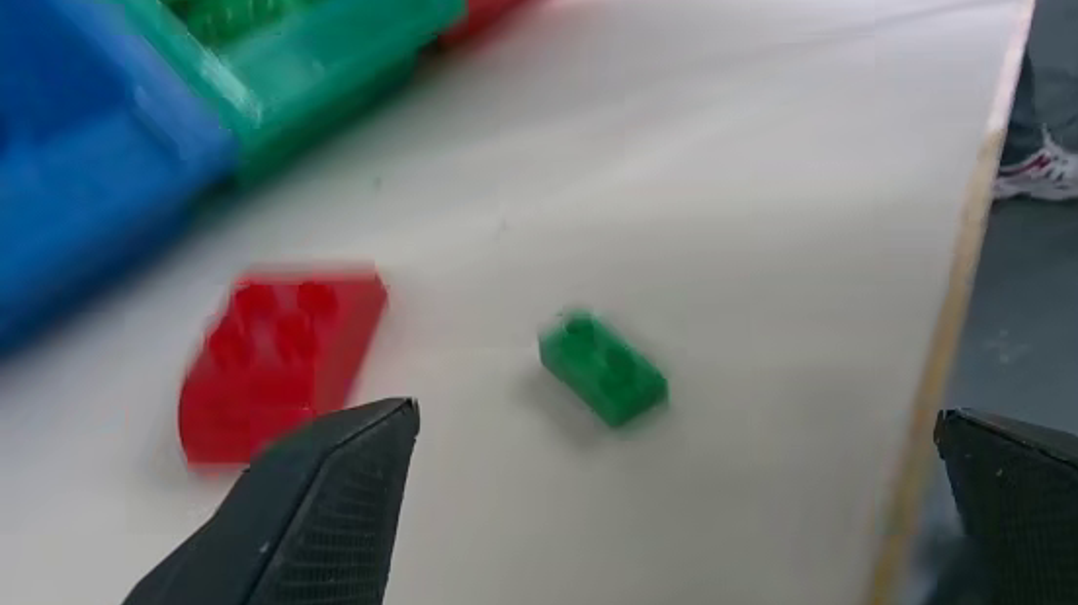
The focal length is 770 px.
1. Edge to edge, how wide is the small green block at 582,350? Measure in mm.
about 17 millimetres
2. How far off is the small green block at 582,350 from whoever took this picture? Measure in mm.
about 187 millimetres
